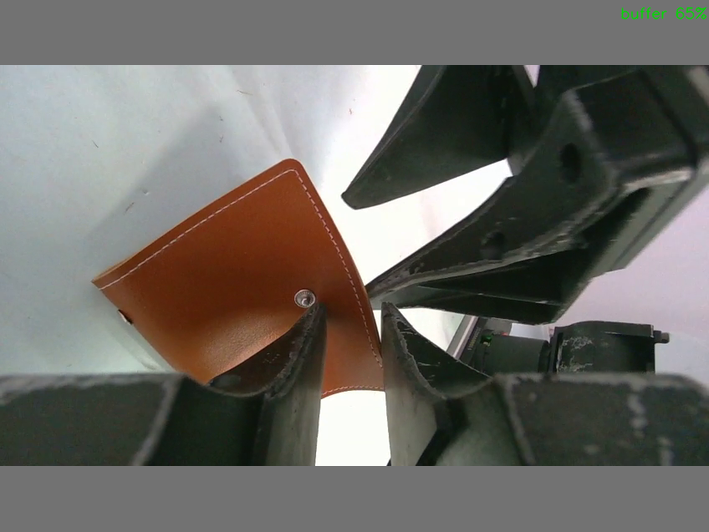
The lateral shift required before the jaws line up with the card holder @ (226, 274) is 0.046 m to the left.
